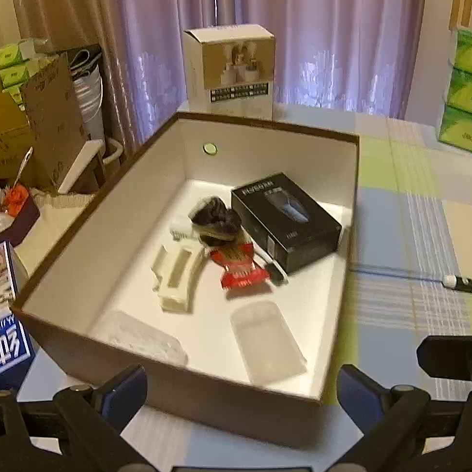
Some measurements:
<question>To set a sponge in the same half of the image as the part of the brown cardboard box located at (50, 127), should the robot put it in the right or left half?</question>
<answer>left</answer>
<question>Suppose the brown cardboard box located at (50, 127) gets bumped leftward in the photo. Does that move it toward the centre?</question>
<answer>no</answer>
